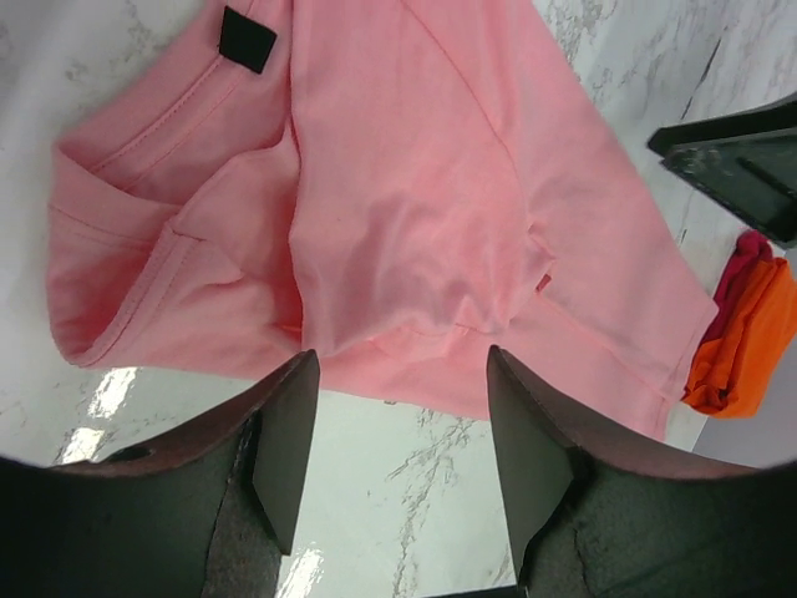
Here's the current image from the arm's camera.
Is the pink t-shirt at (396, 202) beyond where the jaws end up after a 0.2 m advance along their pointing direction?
Nope.
